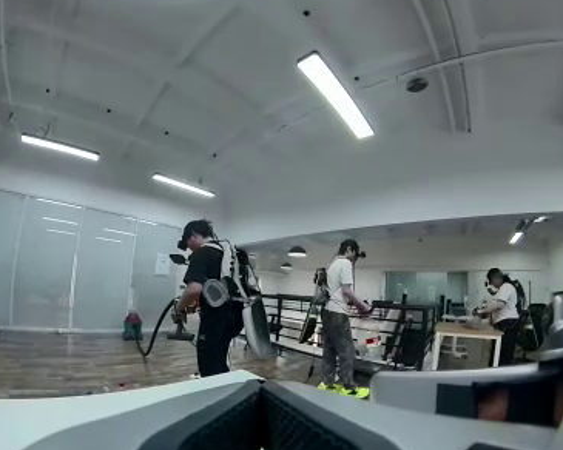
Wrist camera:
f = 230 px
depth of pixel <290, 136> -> Roughly 4.00 meters
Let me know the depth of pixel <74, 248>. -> Roughly 3.29 meters
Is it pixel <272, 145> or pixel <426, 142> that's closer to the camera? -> Pixel <426, 142>
